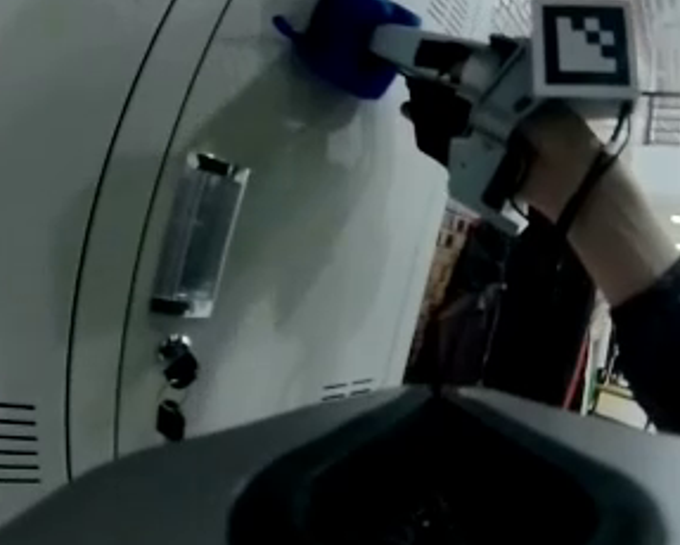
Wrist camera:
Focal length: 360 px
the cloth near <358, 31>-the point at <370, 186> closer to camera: The cloth near <358, 31>.
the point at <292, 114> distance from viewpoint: 9.7 inches.
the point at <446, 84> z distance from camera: 8.1 inches.
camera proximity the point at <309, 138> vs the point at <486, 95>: The point at <486, 95>.
